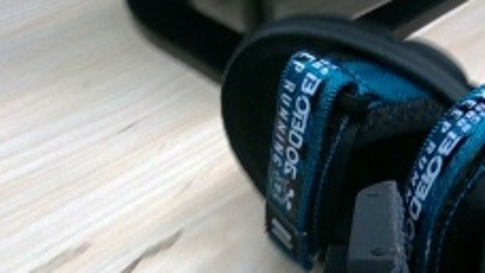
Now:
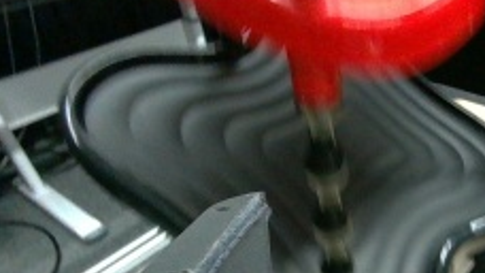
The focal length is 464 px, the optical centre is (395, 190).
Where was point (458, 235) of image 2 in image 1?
out of view
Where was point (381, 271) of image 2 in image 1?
out of view
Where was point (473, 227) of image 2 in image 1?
out of view
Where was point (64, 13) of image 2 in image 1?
out of view
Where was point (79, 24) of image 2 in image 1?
out of view
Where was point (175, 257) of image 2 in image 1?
on the gripper
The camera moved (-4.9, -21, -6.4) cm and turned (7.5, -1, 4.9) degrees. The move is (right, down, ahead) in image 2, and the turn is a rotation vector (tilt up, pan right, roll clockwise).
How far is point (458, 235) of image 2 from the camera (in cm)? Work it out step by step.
Same point in image 1: out of view, so can't triangulate
Depth by eye ≈ 35.9 cm
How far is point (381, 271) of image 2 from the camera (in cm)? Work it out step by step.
Same point in image 1: out of view, so can't triangulate
Depth by eye ≈ 32.8 cm
